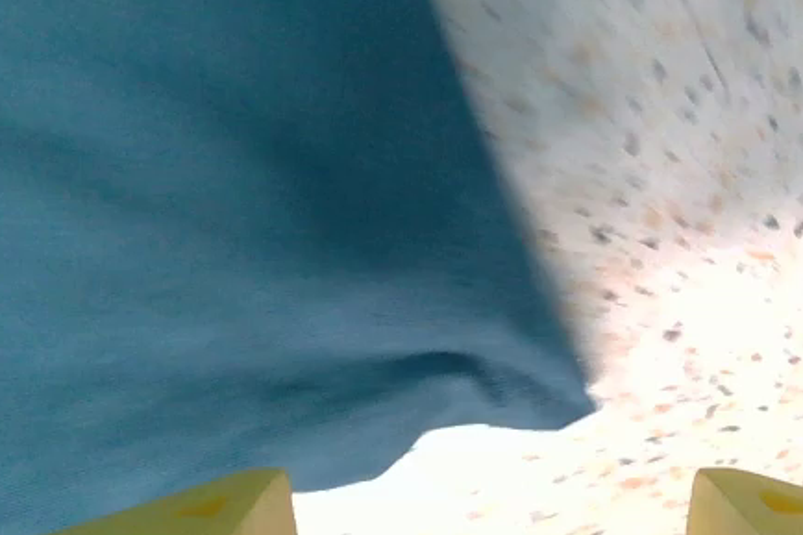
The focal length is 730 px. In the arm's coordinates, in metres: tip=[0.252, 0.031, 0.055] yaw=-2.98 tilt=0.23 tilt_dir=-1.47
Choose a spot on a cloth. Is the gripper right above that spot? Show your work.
Cloth: at (204, 239)
Where the gripper would land: (485, 367)
Error right in the image ≈ -0.051 m
Error up in the image ≈ 0.025 m
Image right, in the arm's axes = (cos(yaw), sin(yaw)) = (cos(-2.98), sin(-2.98)) = (-0.987, -0.161)
Image up, in the arm's axes = (-sin(yaw), cos(yaw)) = (0.161, -0.987)
Move = error right × image right + error up × image up = -0.051 × (-0.987, -0.161) + 0.025 × (0.161, -0.987) = (0.054, -0.016) m
Target = tip + move = (0.252, 0.031) + (0.054, -0.016) = (0.306, 0.015) m
Distance to move = √(0.054² + (-0.016)²) = 0.056 m
Lined up (within 0.02 m)? 0.056 ≥ 0.02, so no
